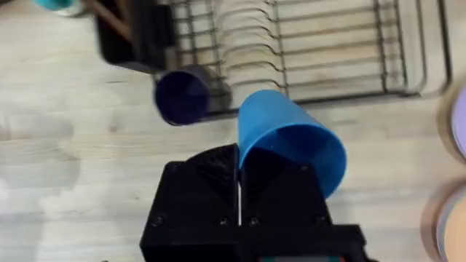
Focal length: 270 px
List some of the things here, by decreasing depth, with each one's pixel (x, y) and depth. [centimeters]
1. black wire dish rack: [310, 52], 45.0 cm
2. dark blue cup: [187, 95], 44.3 cm

